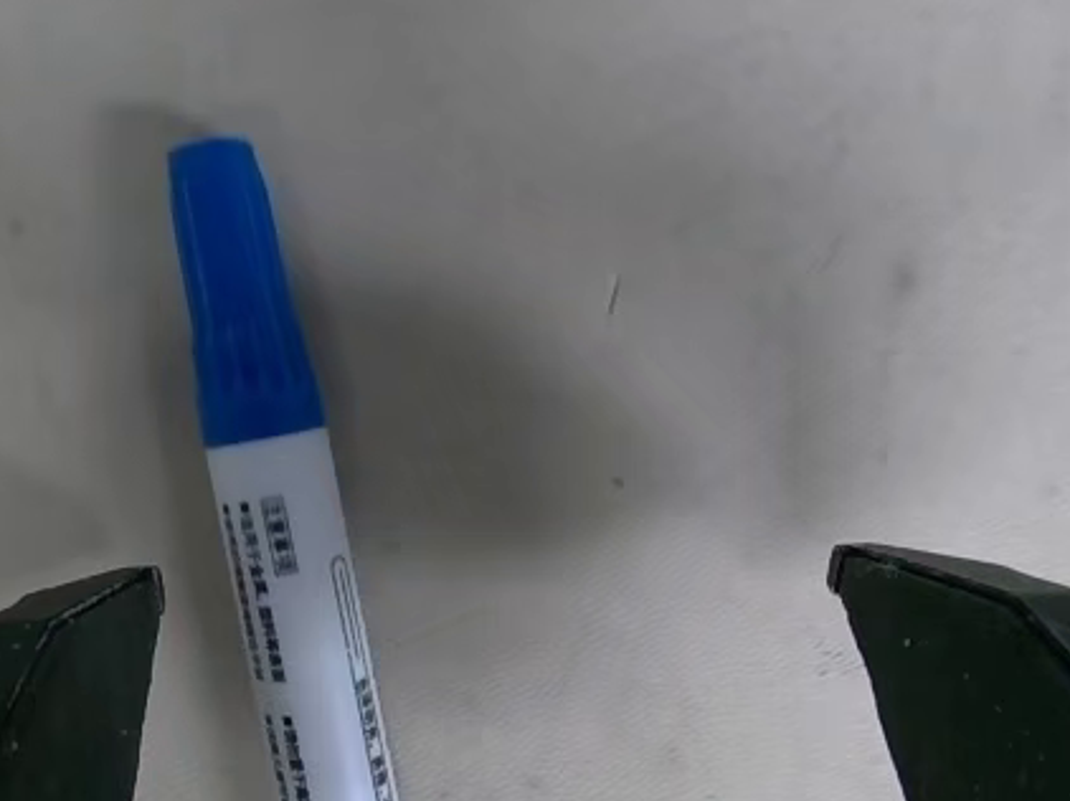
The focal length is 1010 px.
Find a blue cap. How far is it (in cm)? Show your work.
Pixel: (257, 381)
Edges: (213, 141), (265, 438)
Apparent span = √((265 - 213)² + (438 - 141)²) = 302 px
Real span ≈ 3.2 cm
Distance = focal length · real span / apparent span = 1010 · 3.2 / 302 = 10.7 cm
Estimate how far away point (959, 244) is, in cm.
11.6
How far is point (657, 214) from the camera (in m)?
0.113
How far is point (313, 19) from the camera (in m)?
0.108
